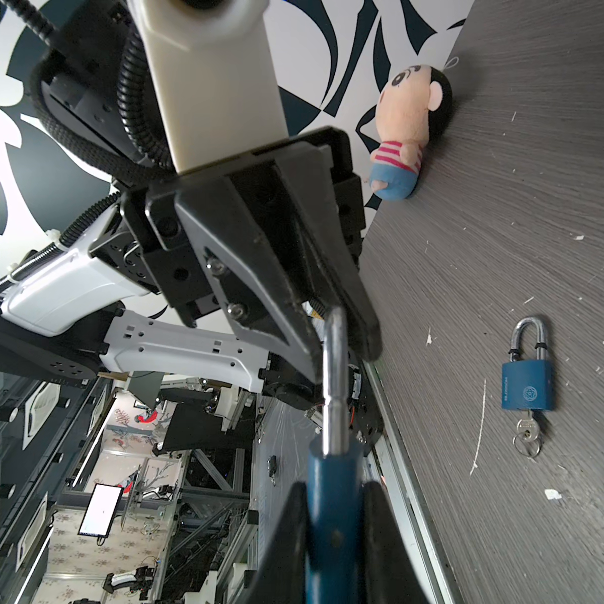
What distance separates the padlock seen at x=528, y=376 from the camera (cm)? 25.6 cm.
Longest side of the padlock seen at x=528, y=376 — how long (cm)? 7.2 cm.
